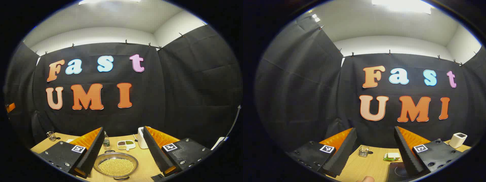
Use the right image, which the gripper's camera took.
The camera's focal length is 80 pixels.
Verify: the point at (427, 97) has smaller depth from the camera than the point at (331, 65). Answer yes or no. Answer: yes
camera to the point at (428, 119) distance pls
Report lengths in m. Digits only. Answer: 0.609
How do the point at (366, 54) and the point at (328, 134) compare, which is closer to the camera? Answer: point at (328, 134)
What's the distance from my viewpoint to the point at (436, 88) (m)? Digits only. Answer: 0.656
